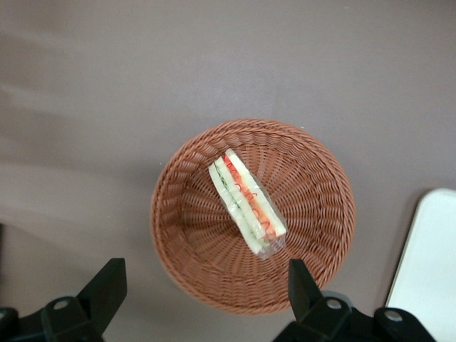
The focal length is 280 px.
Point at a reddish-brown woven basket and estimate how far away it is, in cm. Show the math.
Pixel: (203, 251)
Opposite edges: (165, 267), (338, 164)
Size in pixels = sqrt((338 - 165)^2 + (267 - 164)^2) = 201 px
True size: about 29.0 cm
Depth = focal length * true size / size in pixels = 280 * 29.0 / 201 = 40.4 cm
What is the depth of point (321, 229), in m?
0.429
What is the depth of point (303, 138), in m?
0.373
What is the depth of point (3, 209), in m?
0.452
